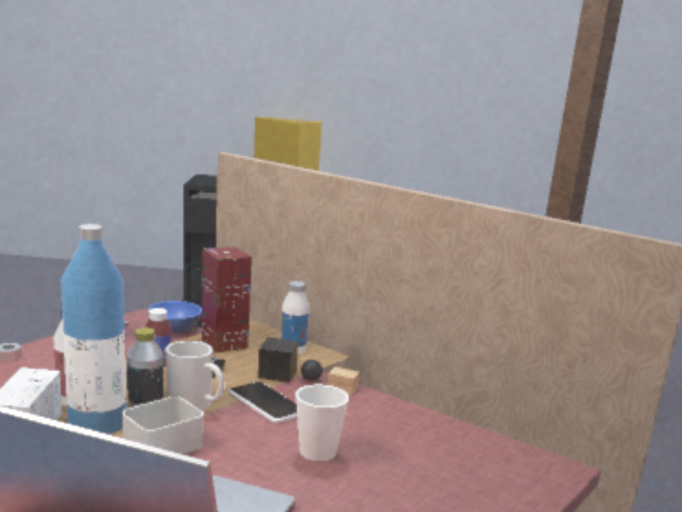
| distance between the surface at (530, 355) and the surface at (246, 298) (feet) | 1.8 |
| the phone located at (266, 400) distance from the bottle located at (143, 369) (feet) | 0.7 |
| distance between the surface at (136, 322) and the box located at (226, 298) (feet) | 0.9 |
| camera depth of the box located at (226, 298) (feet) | 5.2 |
